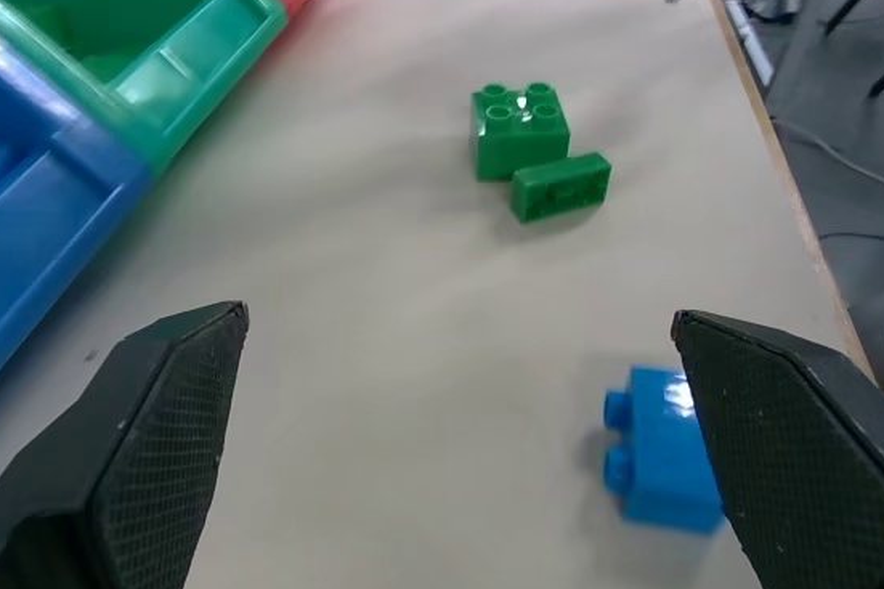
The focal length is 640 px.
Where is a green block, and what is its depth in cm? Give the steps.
Location: (568, 185)
Edge pixels: (512, 199), (610, 174)
Apparent span = √((610 - 512)² + (199 - 174)²) = 101 px
True span ≈ 3.4 cm
Distance from the camera = focal length · true span / apparent span = 640 · 3.4 / 101 = 21.5 cm
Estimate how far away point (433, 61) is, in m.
0.30
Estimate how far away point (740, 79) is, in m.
0.27
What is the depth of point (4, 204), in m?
0.16
